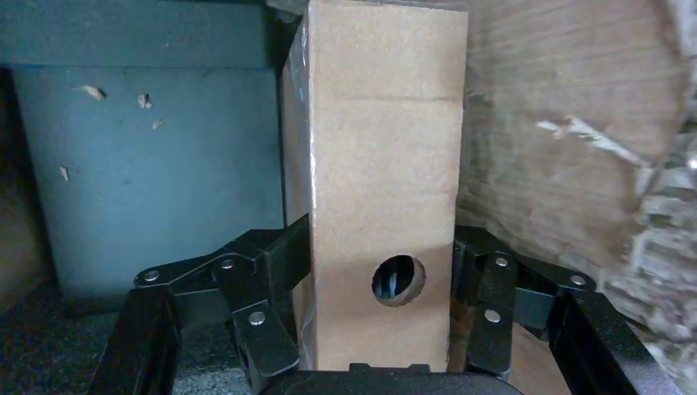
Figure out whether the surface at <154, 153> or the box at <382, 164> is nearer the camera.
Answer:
The closer one is the box at <382, 164>.
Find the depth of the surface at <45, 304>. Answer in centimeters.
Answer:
That's 24.9 cm.
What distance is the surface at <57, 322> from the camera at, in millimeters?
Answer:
About 246 mm.
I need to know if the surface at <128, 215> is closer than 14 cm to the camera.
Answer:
nope
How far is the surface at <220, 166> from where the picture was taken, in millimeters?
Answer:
I'd say 261 mm.
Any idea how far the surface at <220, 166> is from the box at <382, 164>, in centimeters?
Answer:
Approximately 17.7 cm.
